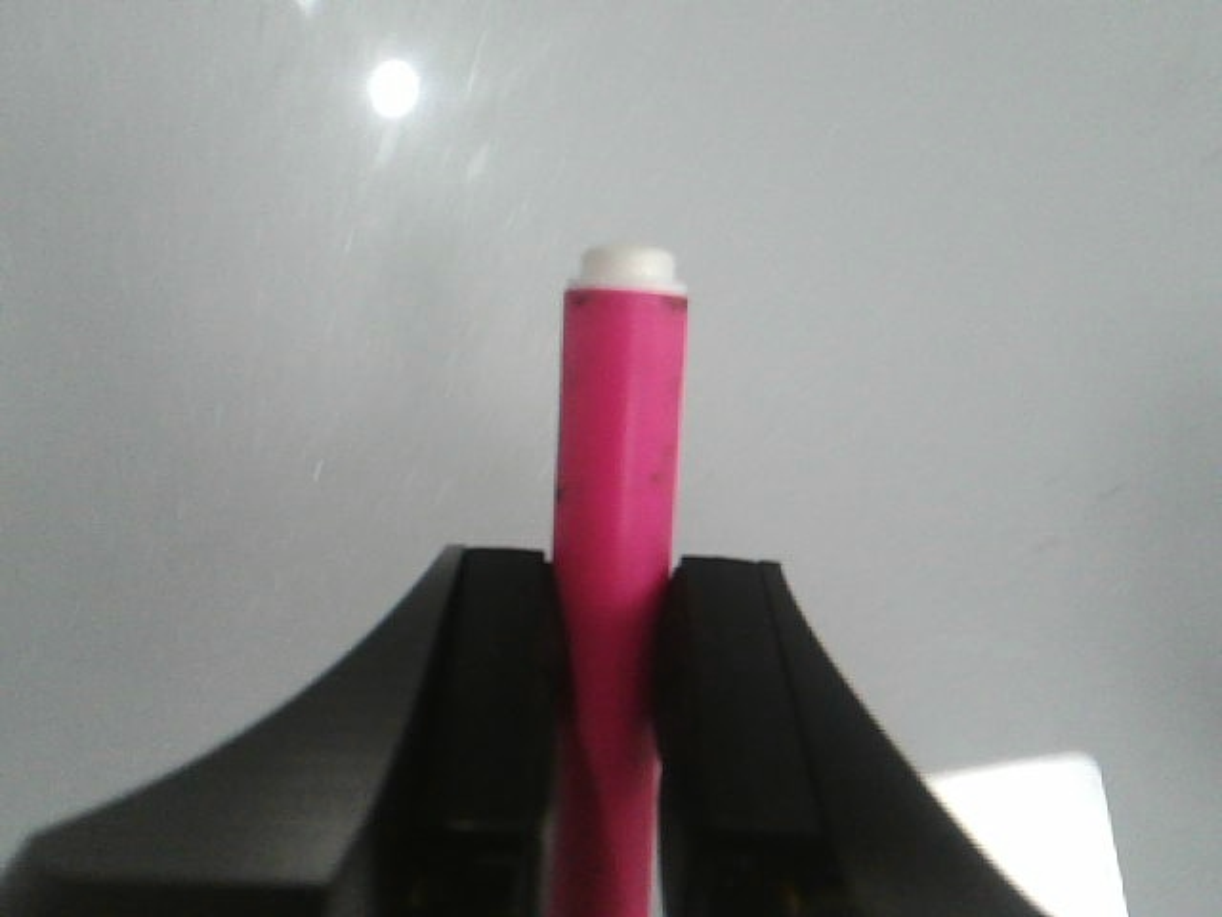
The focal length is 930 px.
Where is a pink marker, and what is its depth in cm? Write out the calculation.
Location: (625, 306)
Opposite edges: (558, 579), (665, 585)
Apparent span = sqrt((665 - 558)^2 + (585 - 579)^2) = 107 px
Actual span ≈ 1.2 cm
Distance from the camera = focal length * actual span / apparent span = 930 * 1.2 / 107 = 10.4 cm
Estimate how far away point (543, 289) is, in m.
0.19
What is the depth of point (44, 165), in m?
0.18
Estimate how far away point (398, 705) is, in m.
0.08
